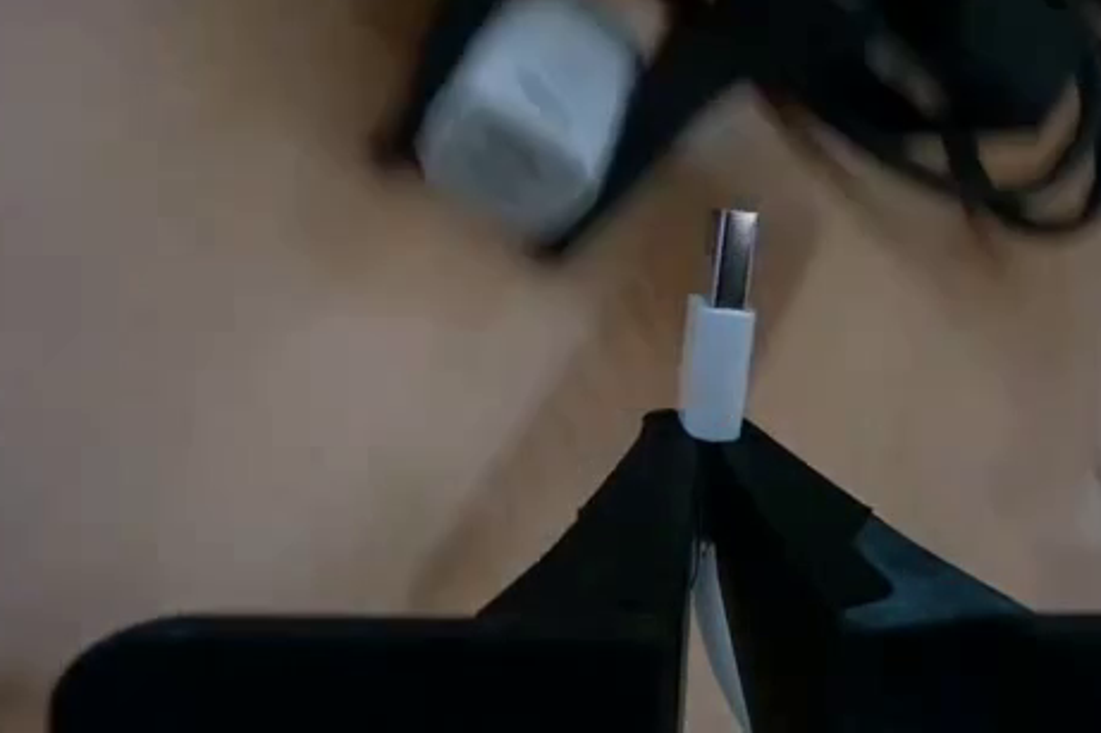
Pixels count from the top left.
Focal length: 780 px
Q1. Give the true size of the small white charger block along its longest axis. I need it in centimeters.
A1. ~5.4cm

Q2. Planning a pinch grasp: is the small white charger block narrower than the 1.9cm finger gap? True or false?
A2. false

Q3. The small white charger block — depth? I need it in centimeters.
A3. ~16.2cm

